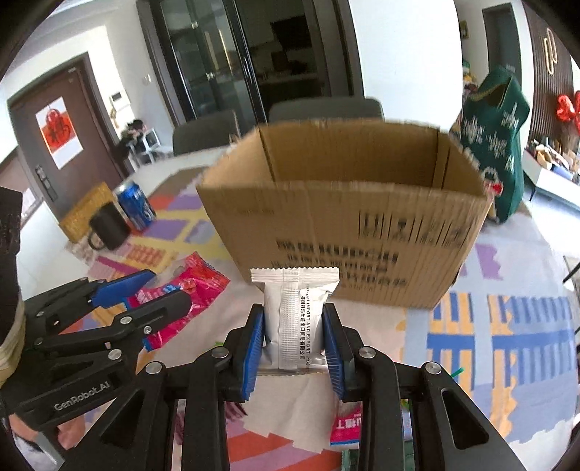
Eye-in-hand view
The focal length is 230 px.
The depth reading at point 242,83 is 134.5 cm.
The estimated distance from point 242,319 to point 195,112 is 196.6 cm.
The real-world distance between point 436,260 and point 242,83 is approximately 170.2 cm.
